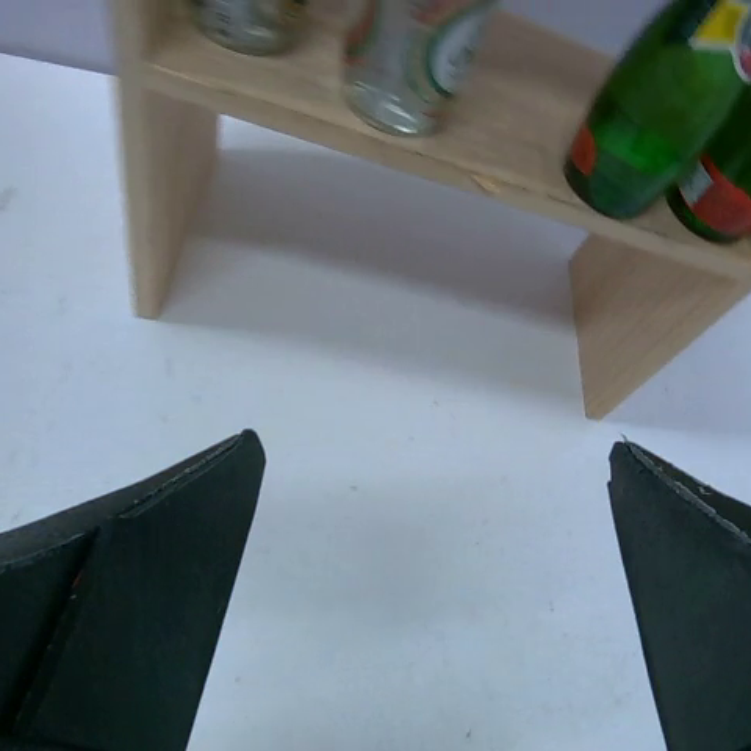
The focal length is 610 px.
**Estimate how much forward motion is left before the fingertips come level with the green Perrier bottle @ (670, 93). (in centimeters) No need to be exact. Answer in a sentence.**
Depth-wise, along the approach, the green Perrier bottle @ (670, 93) lies in front of the fingers by 22 cm.

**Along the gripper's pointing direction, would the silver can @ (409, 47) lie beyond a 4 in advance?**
yes

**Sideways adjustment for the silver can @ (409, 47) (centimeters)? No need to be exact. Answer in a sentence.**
Compared with the fingertips, the silver can @ (409, 47) sits off to the side by 2 cm left.

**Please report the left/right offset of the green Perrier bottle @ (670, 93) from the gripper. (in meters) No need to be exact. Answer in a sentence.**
I need to move sideways to line up with the green Perrier bottle @ (670, 93), and the move is 0.11 m right.

